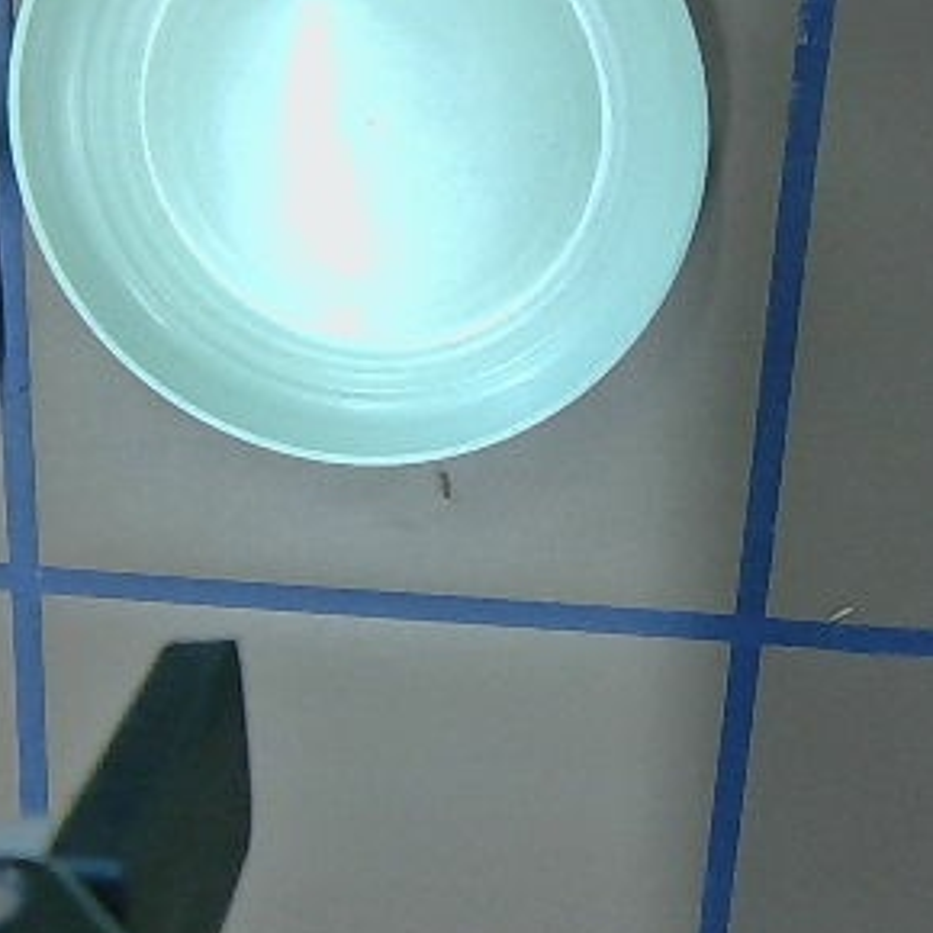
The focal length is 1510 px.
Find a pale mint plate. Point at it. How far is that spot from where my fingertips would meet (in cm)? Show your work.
Where the fingertips would meet: at (693, 666), depth: about 15.9 cm
Pale mint plate: at (361, 110), depth: about 44.1 cm
Forward = object depth - fingertip depth = 44.1 - 15.9 = 28.2 cm
Right of the fingertips: about -7.7 cm
Down from the fingertips: about -9.4 cm
Total distance = sqrt(forward^2 + right^2 + down^2) = sqrt(28.2^2 + (-7.7)^2 + (-9.4)^2) = 30.7 cm
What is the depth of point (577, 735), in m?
0.510
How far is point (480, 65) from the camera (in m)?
0.436
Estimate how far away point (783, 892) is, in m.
0.526
